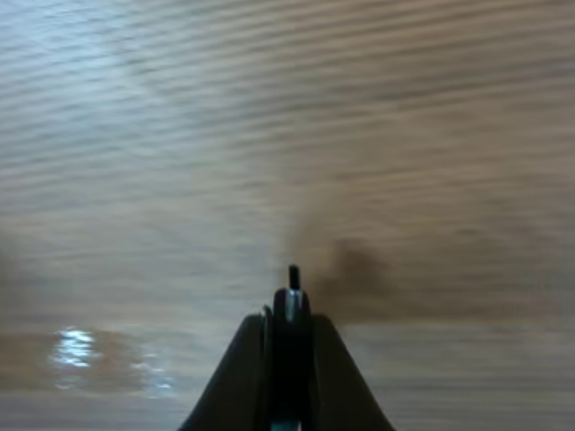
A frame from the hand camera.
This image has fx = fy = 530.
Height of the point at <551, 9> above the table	0 inches.
